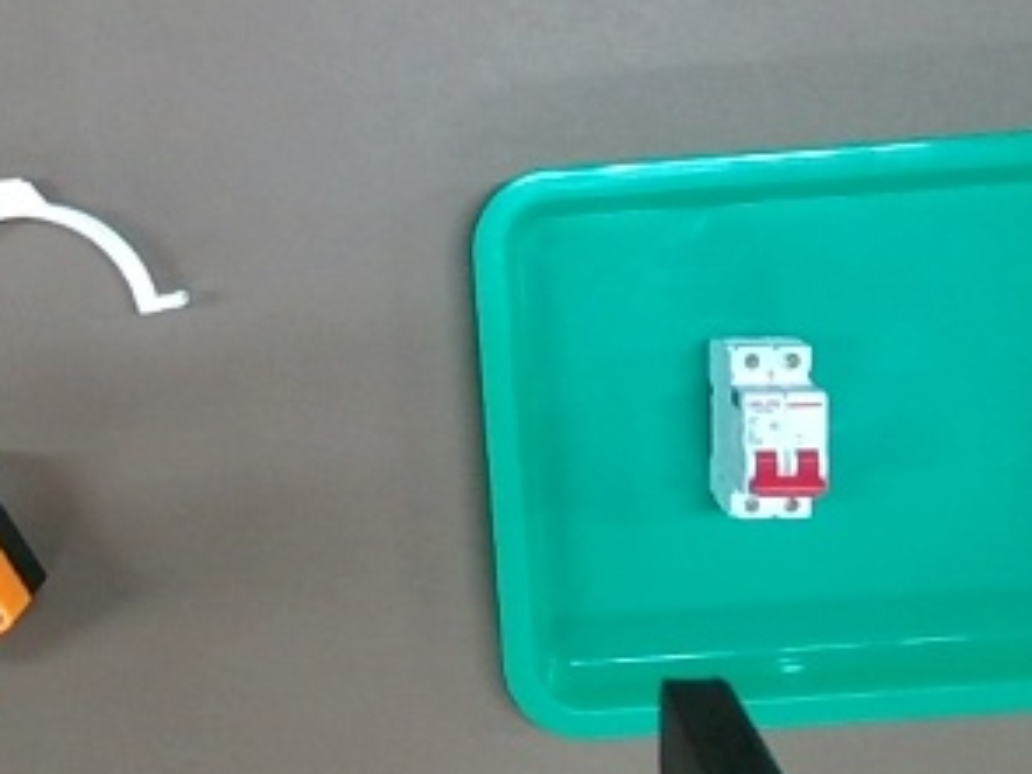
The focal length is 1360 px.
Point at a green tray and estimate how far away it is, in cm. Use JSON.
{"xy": [526, 418], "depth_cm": 62.7}
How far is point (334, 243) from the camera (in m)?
0.64
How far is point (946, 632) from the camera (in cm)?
63.8
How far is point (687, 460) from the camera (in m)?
0.64
